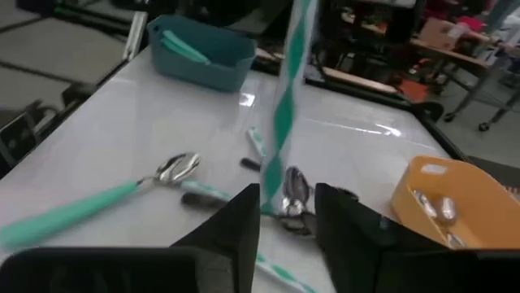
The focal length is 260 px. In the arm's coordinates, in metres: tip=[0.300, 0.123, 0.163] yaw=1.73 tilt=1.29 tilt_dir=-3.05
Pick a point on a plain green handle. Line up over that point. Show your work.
Plain green handle: pixel (22, 233)
Where the gripper would land: below the picture
Gap right in the picture ≈ -0.177 m
Gap up in the picture ≈ 0.050 m
Picture right, in the arm's axes = (cos(yaw), sin(yaw)) = (cos(1.73), sin(1.73)) = (-0.159, 0.987)
Picture up, in the arm's axes = (-sin(yaw), cos(yaw)) = (-0.987, -0.159)
Move = gap right × picture right + gap up × picture up = -0.177 × (-0.159, 0.987) + 0.050 × (-0.987, -0.159) = (-0.021, -0.183) m
New position = tip + move = (0.300, 0.123) + (-0.021, -0.183) = (0.279, -0.060) m
Length of the move = √((-0.021)² + (-0.183)²) = 0.184 m
Lined up already (within 0.02 m)? 0.184 ≥ 0.02, so no
